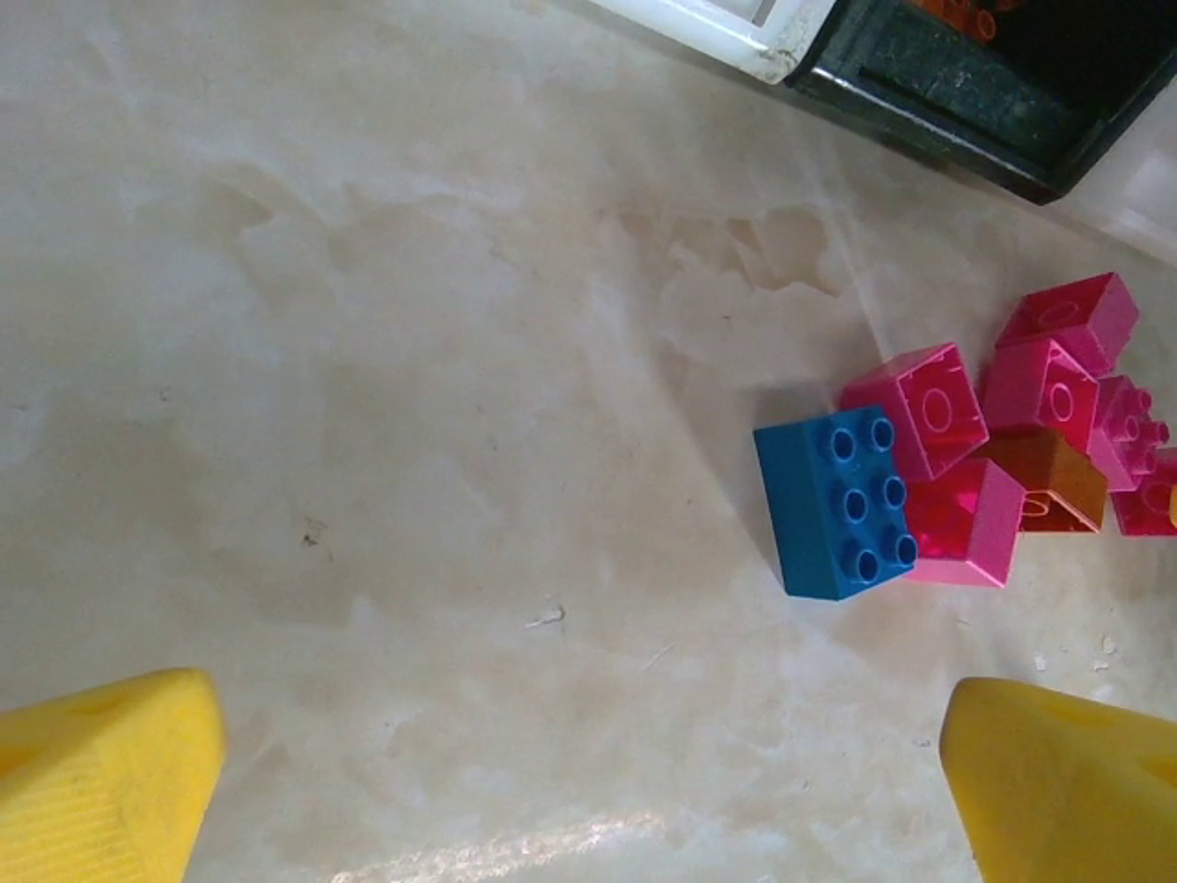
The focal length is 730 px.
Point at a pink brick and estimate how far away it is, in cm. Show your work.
Pixel: (1036, 387)
Endpoints: (985, 375), (1094, 402)
Span in the image = √((1094 - 985)² + (402 - 375)²) = 112 px
True span ≈ 3.7 cm
Depth = focal length × true span / span in the image = 730 × 3.7 / 112 = 24.1 cm
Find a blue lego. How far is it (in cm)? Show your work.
Pixel: (835, 492)
Endpoints: (821, 417), (857, 592)
Span in the image = √((857 - 821)² + (592 - 417)²) = 179 px
True span ≈ 4.7 cm
Depth = focal length × true span / span in the image = 730 × 4.7 / 179 = 19.2 cm
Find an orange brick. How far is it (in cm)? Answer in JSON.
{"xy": [1060, 479], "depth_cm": 21.8}
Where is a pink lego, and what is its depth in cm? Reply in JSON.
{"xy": [1089, 313], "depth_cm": 24.0}
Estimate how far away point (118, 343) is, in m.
0.132
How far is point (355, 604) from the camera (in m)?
0.148
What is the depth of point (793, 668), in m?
0.202
